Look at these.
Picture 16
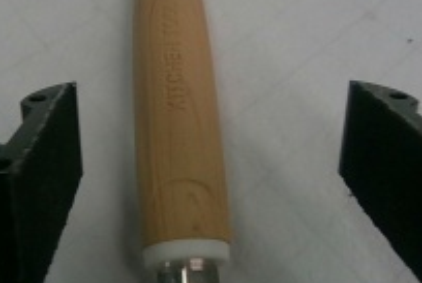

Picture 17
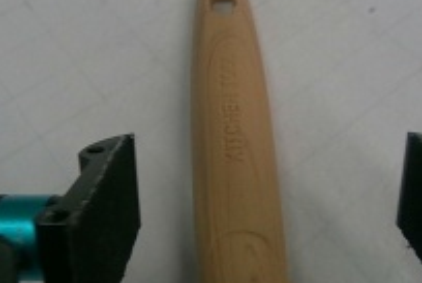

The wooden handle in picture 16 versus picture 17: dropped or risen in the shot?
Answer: risen
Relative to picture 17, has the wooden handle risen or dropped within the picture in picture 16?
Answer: risen
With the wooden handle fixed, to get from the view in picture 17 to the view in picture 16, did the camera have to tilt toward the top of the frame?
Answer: no
